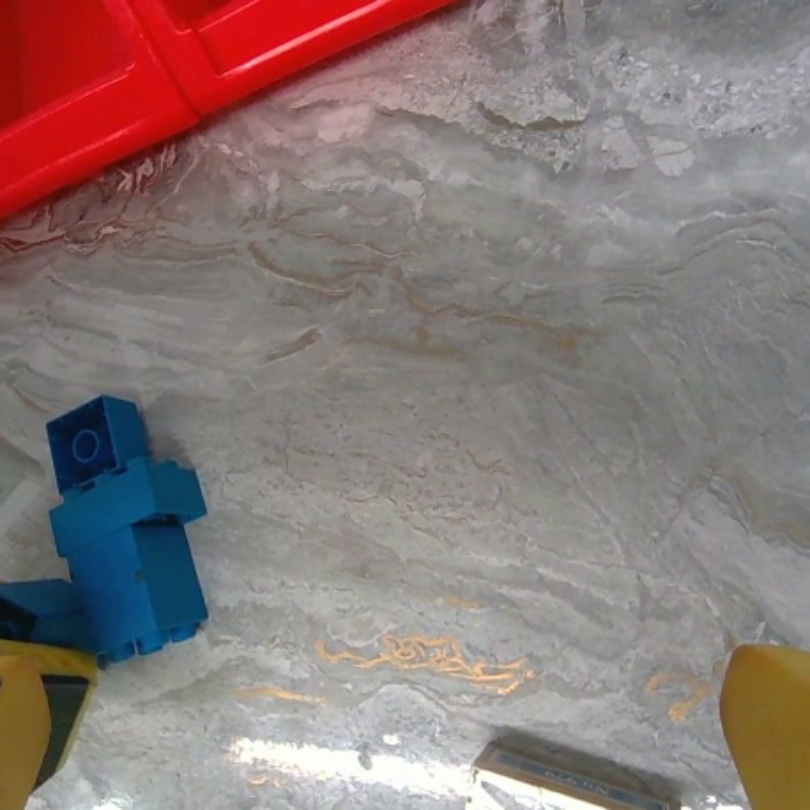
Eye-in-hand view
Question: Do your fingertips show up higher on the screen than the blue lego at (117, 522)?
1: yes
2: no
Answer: 2

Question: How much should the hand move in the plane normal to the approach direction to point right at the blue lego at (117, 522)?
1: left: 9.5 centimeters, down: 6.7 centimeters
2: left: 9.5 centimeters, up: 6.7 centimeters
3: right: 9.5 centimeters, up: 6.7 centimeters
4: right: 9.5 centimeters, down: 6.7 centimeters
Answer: 1

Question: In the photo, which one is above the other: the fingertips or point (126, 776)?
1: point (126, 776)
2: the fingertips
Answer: 2

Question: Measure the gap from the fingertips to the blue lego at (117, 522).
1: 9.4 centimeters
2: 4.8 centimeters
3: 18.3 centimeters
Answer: 3

